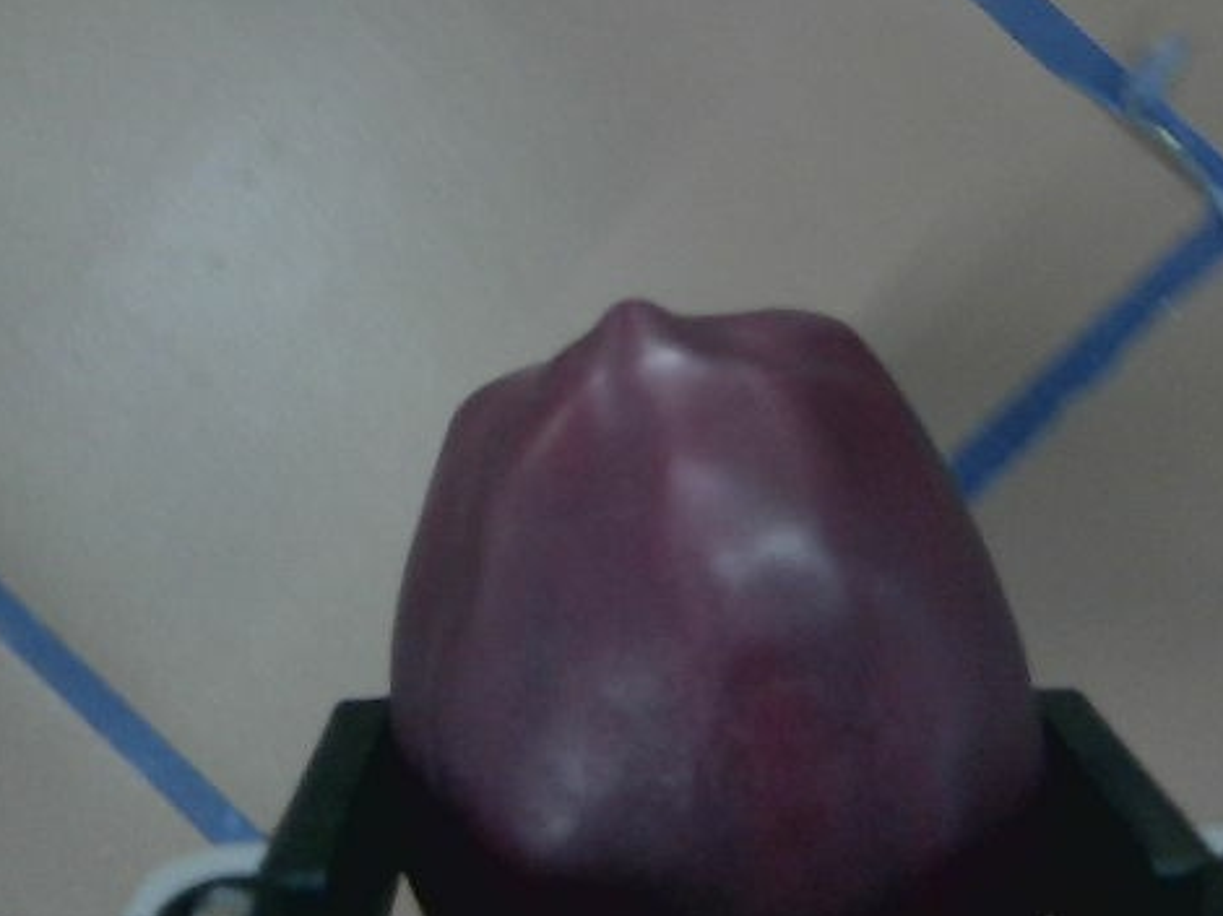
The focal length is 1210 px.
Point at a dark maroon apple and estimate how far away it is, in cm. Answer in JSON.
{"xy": [709, 685], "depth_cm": 12.2}
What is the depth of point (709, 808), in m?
0.12
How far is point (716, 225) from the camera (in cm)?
24.2
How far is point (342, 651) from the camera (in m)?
0.26
